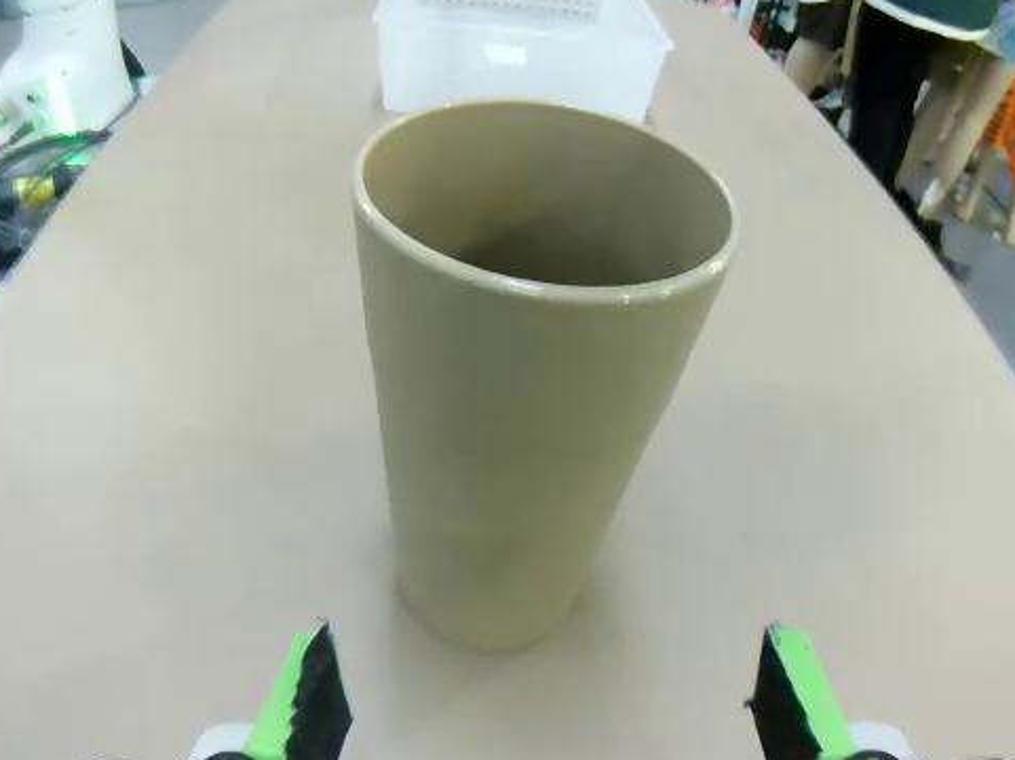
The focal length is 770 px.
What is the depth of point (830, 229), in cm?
49.0
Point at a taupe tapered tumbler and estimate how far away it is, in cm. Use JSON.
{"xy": [539, 376], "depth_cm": 14.9}
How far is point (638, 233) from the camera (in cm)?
20.1
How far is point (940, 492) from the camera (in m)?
0.334
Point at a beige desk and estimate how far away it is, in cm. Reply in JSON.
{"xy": [146, 376], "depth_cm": 31.4}
